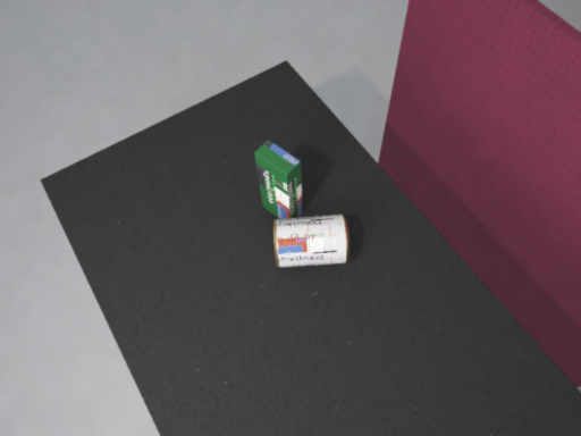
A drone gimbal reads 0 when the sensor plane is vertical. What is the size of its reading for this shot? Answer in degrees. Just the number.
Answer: 61
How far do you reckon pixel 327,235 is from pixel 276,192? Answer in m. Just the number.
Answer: 0.104
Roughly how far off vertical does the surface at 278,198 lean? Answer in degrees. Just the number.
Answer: 0
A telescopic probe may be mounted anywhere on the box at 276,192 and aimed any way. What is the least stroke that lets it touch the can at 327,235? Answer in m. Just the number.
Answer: 0.010
